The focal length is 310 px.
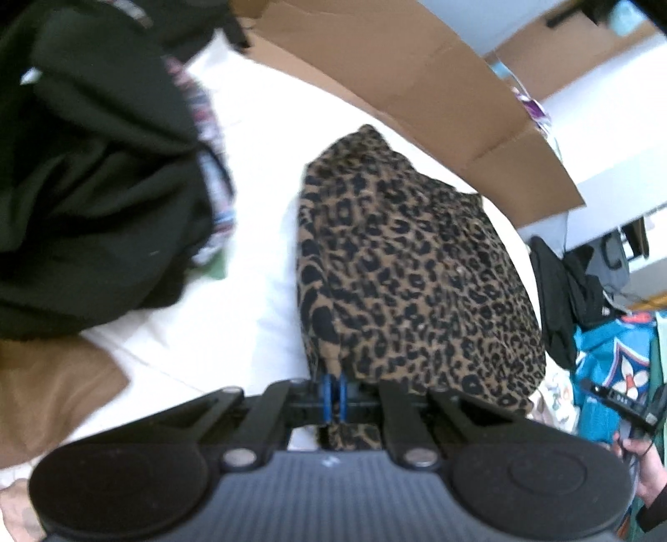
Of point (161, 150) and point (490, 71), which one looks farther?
point (490, 71)

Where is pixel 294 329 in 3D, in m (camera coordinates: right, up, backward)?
(-0.029, -0.034, -0.233)

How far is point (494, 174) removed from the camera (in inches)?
21.43

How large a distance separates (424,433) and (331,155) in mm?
281

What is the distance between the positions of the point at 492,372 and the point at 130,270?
37.5 cm

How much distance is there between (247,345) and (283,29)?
506 mm

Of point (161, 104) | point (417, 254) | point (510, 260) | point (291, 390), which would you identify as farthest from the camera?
point (510, 260)

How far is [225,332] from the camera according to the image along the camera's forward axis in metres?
0.20

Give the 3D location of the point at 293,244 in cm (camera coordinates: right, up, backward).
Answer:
(-3.3, 3.4, -25.7)

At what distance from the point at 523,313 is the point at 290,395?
1.565ft

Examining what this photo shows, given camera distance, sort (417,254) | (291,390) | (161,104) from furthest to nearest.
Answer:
1. (417,254)
2. (161,104)
3. (291,390)

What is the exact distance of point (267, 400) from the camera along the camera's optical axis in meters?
0.09

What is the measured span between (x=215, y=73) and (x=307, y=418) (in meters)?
0.33

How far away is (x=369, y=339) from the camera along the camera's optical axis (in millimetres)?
253

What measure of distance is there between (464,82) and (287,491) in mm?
591

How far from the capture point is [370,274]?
0.28 meters

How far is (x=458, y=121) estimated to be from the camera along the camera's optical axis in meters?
0.49

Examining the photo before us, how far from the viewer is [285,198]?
0.27 meters

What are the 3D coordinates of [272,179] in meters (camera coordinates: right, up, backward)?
(-0.055, 0.095, -0.267)

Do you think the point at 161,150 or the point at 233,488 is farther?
the point at 161,150

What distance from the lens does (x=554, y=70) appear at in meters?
0.54

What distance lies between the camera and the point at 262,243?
0.24 m

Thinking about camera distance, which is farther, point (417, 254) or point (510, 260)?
point (510, 260)
